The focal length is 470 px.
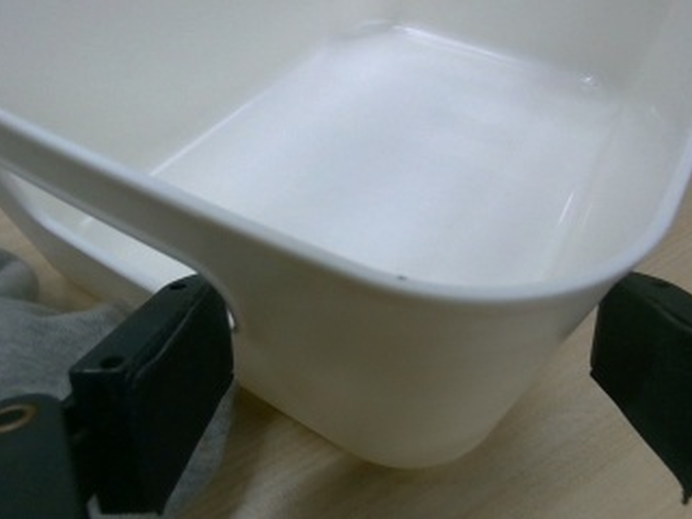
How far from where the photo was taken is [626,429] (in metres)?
0.142

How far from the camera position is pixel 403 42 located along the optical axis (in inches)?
12.06

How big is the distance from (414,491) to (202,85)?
0.202 metres

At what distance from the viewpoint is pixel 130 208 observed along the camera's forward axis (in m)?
0.075

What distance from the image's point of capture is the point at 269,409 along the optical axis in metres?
0.150

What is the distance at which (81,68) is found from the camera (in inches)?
7.28

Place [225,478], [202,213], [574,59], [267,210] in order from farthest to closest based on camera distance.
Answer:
[574,59] → [267,210] → [225,478] → [202,213]

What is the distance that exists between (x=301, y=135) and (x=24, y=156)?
164 mm

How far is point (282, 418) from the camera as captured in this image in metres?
0.148

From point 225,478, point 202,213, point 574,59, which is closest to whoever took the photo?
point 202,213

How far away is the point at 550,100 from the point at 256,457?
0.243 meters

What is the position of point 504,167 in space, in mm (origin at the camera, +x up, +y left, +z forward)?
(45, -78, 225)

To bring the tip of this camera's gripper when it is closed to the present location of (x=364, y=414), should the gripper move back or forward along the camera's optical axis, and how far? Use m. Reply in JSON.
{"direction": "back", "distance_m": 0.023}

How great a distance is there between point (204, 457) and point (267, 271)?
5.9cm

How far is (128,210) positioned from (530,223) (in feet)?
0.555

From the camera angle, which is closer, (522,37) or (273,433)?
(273,433)

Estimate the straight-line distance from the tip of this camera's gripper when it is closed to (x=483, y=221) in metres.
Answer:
0.101

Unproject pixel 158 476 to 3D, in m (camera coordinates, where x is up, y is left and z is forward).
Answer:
(-0.031, 0.027, 0.069)

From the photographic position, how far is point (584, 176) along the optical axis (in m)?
0.220

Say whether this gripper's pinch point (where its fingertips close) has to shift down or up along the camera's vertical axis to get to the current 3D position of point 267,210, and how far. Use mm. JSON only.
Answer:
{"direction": "up", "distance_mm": 29}

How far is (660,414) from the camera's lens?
7.2 centimetres

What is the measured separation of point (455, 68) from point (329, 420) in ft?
0.816

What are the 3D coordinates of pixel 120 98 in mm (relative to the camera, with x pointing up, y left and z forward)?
(67, 94, 202)

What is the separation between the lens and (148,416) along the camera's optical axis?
66 mm

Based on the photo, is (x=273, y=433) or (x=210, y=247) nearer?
(x=210, y=247)

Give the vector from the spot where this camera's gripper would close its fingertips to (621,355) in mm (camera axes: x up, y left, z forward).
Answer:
(-10, -33, -31)
